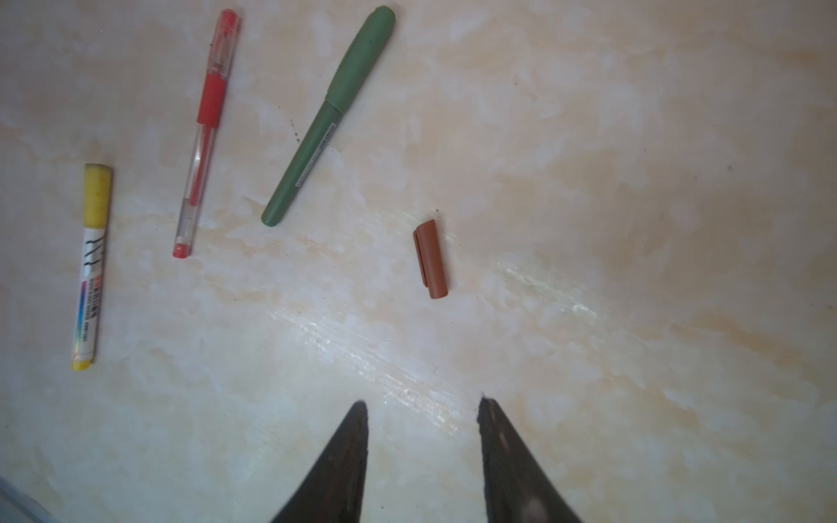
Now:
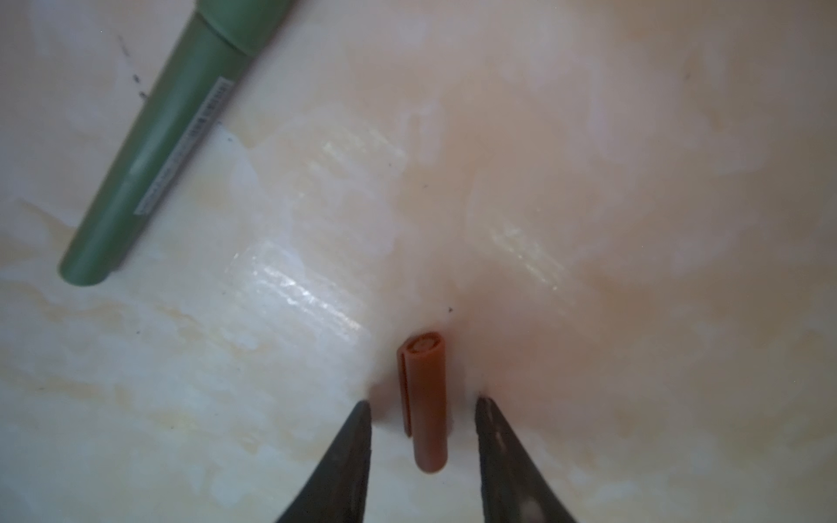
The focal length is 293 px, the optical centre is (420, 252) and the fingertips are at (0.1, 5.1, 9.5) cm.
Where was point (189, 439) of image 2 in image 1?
[308, 318]
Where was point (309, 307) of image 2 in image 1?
[369, 223]
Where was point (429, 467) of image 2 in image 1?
[437, 295]
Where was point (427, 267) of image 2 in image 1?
[422, 190]
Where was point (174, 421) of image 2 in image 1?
[300, 308]
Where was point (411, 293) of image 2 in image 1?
[417, 204]
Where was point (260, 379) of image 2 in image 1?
[346, 270]
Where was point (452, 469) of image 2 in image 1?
[452, 294]
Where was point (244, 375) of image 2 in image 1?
[338, 269]
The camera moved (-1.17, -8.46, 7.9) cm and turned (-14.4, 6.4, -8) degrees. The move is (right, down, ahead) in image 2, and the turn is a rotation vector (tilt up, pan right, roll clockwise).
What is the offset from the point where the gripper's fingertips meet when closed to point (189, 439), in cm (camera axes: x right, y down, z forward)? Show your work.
Same point in image 1: (308, 318)
Lens distortion: small
With the camera's turn undone = (308, 318) rotated by (14.4, -6.4, 8) degrees = (268, 226)
Disparity in y = 226 - 439 = -213 px
Pixels from centre = 226 - 252 = -26 px
Depth = (focal length * move down - pixels from centre * move ahead) / disparity = (293 * (-8.46) - (-26) * 7.9) / (-213) = (-2478.78 - (-205.4)) / (-213) = -2273.38 / (-213) = 10.7 cm
Right of the camera ~ -8.5 cm
Down from the camera ~ 6.4 cm
From the fingertips = (right, down, depth) - fingertips = (-8.5, 6.4, 10.7) - (0.1, 5.1, 9.5) = (-8.6, 1.3, 1.2) cm
Between the fingers? no
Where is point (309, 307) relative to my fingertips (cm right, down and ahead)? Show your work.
Same point in image 1: (369, 223)
Lens distortion: small
With the camera's turn undone = (369, 223) rotated by (14.4, -6.4, 8) degrees = (340, 133)
Disparity in y = 133 - 307 = -174 px
Pixels from centre = 133 - 252 = -119 px
Depth = (focal length * move down - pixels from centre * move ahead) / disparity = (293 * (-8.46) - (-119) * 7.9) / (-174) = (-2478.78 - (-940.1)) / (-174) = -1538.68 / (-174) = 8.8 cm
Right of the camera = (x - centre x) * depth / focal length = (309 - 420) * 8.8 / 293 = -3.3 cm
Down from the camera = (y - centre y) * depth / focal length = (307 - 252) * 8.8 / 293 = 1.7 cm
From the fingertips = (right, down, depth) - fingertips = (-3.3, 1.7, 8.8) - (0.1, 5.1, 9.5) = (-3.4, -3.4, -0.7) cm
Between the fingers? no
